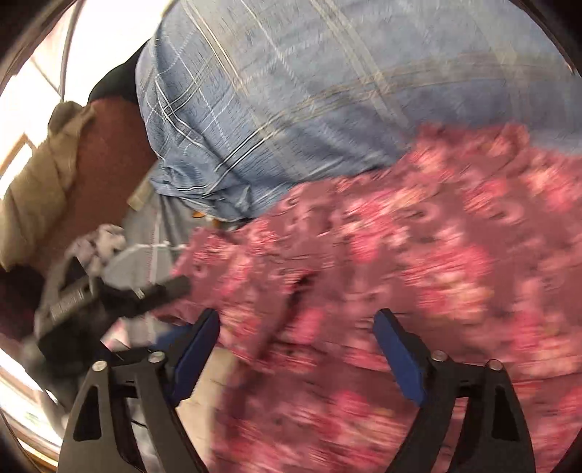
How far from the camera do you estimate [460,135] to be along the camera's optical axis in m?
0.151

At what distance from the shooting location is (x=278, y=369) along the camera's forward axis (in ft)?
0.471

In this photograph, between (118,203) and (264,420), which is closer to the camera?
(264,420)

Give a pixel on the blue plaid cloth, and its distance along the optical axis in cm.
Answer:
(309,91), 19.9 cm

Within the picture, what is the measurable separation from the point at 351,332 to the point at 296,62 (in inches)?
10.36

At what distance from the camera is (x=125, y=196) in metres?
0.398

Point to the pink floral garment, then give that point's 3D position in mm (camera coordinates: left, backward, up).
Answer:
(400, 262), at (-72, -138, -10)

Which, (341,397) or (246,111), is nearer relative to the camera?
(341,397)

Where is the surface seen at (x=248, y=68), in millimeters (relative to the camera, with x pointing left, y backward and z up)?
(56, -205, 220)

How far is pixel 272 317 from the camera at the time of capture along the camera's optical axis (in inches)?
6.47

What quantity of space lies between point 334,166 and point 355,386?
0.222m

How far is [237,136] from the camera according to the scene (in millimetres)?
276

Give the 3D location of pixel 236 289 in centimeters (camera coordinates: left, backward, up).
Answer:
(5.5, -20.9, -4.1)

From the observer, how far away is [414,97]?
15.4cm

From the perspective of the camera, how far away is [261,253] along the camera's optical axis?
0.703 ft

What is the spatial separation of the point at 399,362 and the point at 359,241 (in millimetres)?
104

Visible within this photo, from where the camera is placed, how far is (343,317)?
0.141 metres

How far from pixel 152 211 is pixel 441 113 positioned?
476 mm

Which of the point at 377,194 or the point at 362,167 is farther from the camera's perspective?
the point at 362,167
